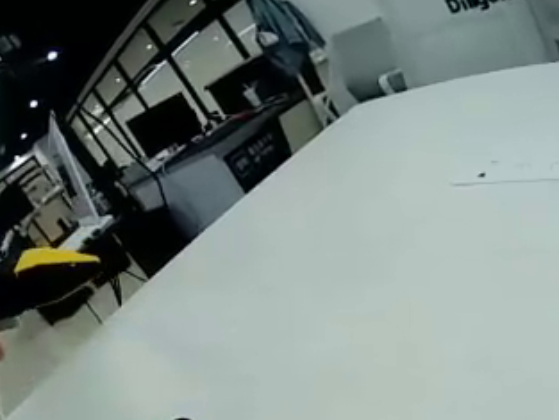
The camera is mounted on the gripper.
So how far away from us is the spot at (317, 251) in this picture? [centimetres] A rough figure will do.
about 42 centimetres
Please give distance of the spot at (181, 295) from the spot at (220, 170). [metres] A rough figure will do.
about 1.75 metres
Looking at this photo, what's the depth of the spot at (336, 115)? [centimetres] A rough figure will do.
about 253 centimetres
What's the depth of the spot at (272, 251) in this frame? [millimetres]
about 478 millimetres
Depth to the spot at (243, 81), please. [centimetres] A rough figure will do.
about 308 centimetres
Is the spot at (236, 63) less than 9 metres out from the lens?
yes
